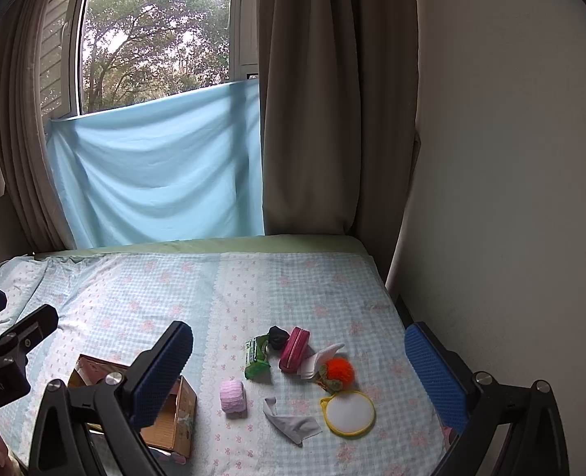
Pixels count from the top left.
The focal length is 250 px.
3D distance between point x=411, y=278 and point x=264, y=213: 649 mm
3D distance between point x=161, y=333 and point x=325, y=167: 758 mm
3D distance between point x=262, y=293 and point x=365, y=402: 443 mm
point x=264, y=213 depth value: 1037 mm
